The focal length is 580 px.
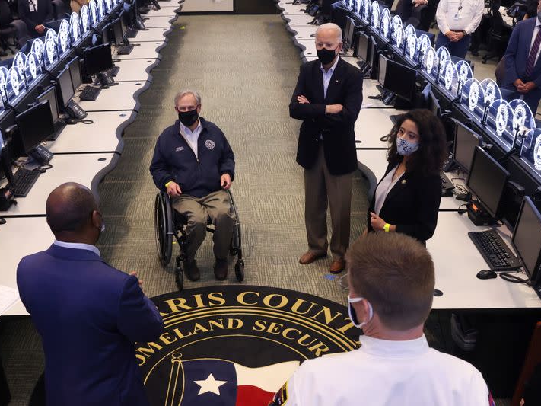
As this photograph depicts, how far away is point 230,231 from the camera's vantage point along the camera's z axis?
13.2 ft

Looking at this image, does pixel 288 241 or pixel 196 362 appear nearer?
pixel 196 362

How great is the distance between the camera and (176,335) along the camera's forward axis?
372cm

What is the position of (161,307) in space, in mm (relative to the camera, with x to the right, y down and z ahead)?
(-737, 706, 3959)

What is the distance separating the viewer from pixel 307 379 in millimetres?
1303

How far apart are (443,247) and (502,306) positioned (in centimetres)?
60

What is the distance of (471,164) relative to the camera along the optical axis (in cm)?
376

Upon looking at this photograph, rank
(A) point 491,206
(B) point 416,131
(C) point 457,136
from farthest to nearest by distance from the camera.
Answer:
(C) point 457,136 → (A) point 491,206 → (B) point 416,131

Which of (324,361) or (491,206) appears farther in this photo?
(491,206)

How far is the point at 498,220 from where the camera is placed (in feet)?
12.0

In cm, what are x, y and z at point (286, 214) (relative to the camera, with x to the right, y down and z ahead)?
(14, 10, 513)

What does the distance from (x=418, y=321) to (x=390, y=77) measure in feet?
15.1

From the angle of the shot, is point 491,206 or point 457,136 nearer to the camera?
point 491,206

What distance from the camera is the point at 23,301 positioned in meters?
2.06

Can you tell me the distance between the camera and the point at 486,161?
11.6ft

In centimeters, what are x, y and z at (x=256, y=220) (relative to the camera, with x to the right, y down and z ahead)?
(-12, 15, 502)

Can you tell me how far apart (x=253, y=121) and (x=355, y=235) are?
9.65 feet

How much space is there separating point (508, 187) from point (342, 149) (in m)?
1.04

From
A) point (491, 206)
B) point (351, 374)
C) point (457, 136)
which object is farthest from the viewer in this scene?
point (457, 136)

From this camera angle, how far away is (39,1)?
31.0 feet

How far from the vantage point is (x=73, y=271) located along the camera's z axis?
1948mm

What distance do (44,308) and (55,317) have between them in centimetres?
5

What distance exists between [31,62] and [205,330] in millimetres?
3189
